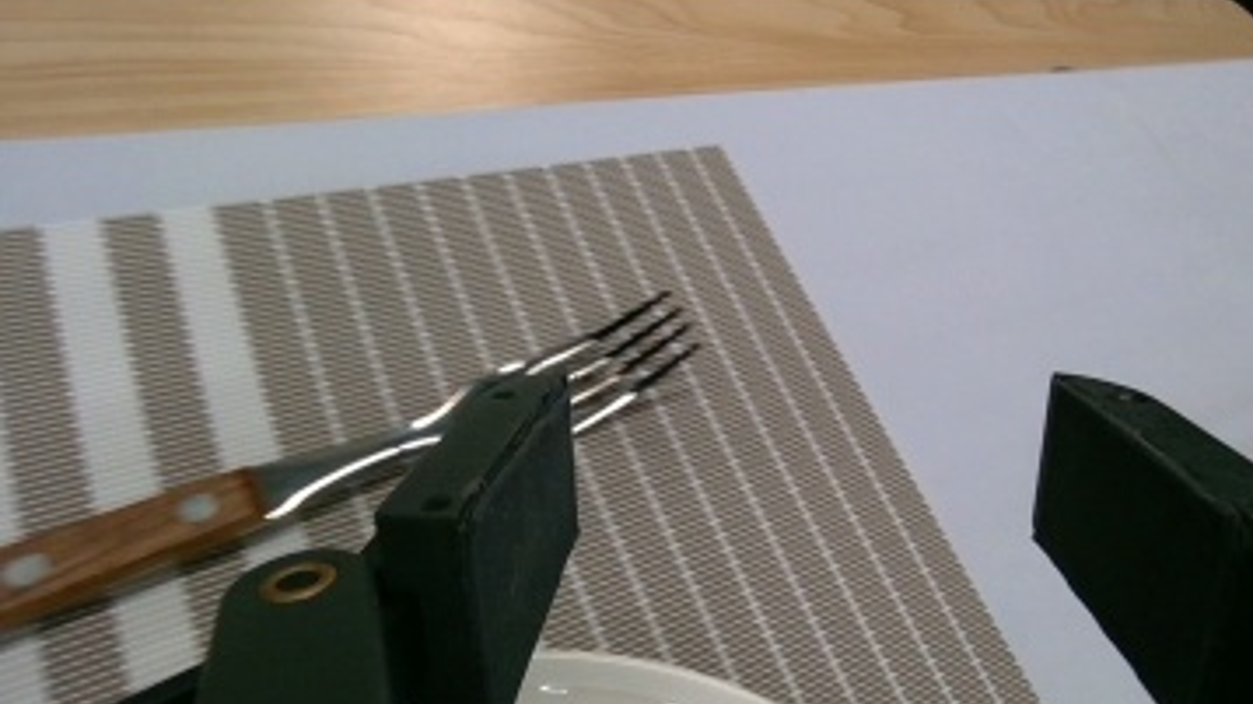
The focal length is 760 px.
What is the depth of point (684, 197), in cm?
24.7
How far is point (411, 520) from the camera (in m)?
0.068
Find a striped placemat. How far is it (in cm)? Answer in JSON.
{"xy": [229, 337], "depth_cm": 17.8}
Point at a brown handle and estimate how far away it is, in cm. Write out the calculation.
Position in the image: (75, 562)
Opposite edges: (112, 511), (135, 577)
Size in the image = sqrt((135 - 112)^2 + (577 - 511)^2) = 70 px
Physical size: about 1.3 cm
Depth = focal length * physical size / size in the image = 760 * 1.3 / 70 = 14.1 cm
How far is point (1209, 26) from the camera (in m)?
0.511
